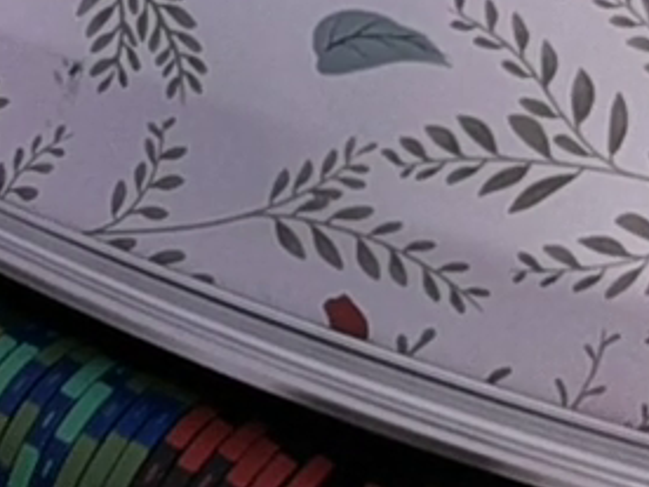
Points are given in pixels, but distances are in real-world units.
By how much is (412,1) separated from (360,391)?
6.6 centimetres

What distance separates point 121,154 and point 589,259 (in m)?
0.086

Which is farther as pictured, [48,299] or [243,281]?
[243,281]

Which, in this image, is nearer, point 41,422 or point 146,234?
point 41,422

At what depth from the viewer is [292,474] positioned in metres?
0.108

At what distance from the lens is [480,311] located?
0.134m

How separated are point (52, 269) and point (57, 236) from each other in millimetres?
25

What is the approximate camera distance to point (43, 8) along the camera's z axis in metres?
0.148

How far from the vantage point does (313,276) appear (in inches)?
5.52

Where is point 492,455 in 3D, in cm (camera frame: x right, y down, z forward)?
(2.2, 2.9, 10.4)

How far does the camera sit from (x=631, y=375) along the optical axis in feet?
0.424

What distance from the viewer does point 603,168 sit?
0.127m

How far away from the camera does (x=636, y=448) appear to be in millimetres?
120

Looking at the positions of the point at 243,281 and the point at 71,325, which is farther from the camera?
the point at 243,281

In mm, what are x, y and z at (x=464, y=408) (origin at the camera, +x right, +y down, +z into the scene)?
(20, 24, 114)

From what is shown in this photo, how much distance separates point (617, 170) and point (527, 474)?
5.3 cm

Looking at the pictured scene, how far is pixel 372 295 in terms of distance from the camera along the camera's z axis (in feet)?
0.453

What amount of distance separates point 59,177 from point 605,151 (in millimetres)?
101

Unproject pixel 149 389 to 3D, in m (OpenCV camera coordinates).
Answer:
(-0.026, 0.022, 0.117)

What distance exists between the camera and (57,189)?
0.493 ft

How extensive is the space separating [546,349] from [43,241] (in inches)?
3.48
